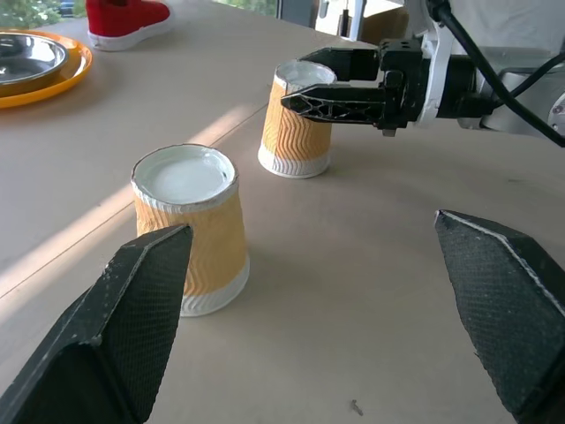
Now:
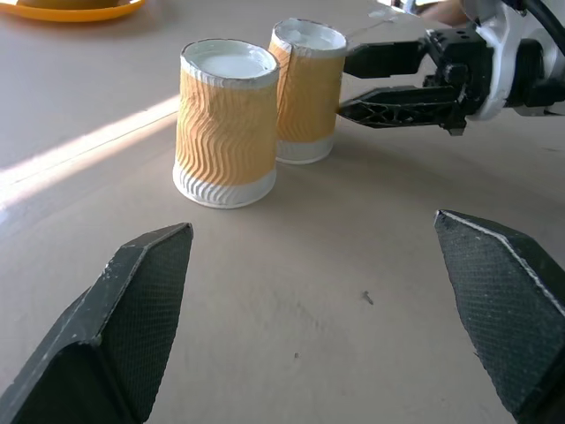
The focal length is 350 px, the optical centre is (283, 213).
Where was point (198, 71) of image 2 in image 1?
[152, 200]
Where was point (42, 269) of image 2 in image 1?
out of view
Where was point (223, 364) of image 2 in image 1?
out of view
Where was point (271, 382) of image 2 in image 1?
out of view
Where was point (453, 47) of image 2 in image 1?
moved
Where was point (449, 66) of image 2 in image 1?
moved
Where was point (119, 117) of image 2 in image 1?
[75, 219]
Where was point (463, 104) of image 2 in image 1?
moved
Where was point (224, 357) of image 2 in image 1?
out of view
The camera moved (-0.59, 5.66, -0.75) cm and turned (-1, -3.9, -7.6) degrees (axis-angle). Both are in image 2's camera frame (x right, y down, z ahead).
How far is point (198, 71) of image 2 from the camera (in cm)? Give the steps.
Same point in image 1: (152, 200)
Lens distortion: small
Corrected for the turn = (152, 200) rotated by (1, 3.9, 7.6) degrees = (182, 179)
Disparity in y = 179 - 71 = 108 px
Pixels from centre = 179 - 213 = -34 px
Depth = (focal length * move down - pixels from centre * move ahead) / disparity = (350 * 5.66 - (-34) * (-0.75)) / 108 = (1981 - 25.5) / 108 = 1955.5 / 108 = 18.1 cm
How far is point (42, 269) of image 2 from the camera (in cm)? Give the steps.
Same point in image 1: out of view, so can't triangulate
Estimated depth: about 17.3 cm
